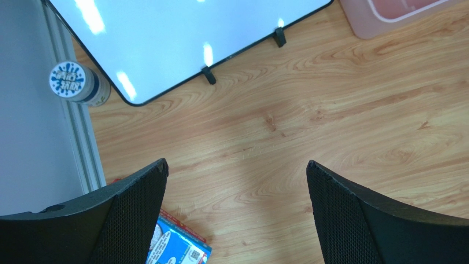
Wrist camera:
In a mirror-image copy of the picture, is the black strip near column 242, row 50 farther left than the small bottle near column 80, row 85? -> yes
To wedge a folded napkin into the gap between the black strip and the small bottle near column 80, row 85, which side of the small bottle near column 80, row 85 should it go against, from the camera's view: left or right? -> right
